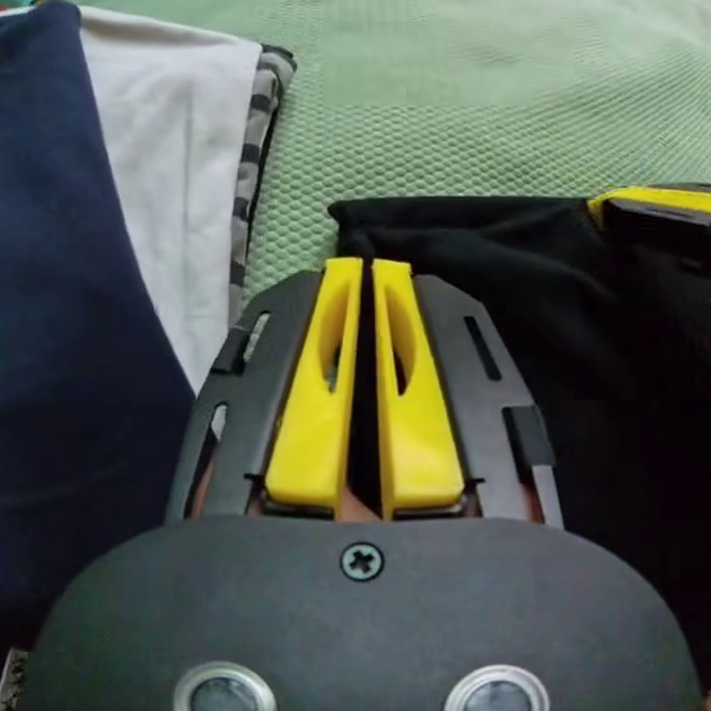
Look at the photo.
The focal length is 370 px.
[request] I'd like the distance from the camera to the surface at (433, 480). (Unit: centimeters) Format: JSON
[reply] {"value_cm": 7.0}
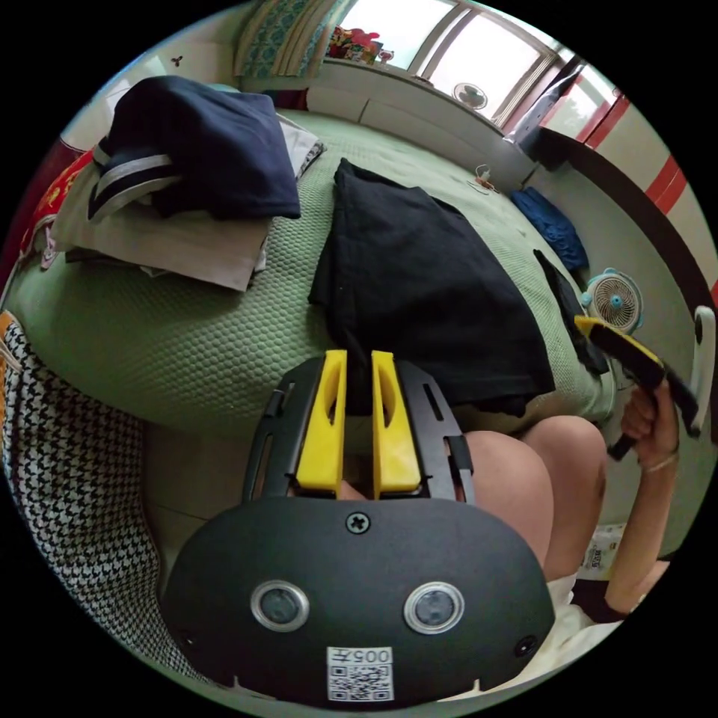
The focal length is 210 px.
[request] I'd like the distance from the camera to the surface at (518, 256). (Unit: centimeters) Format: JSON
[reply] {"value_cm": 41.3}
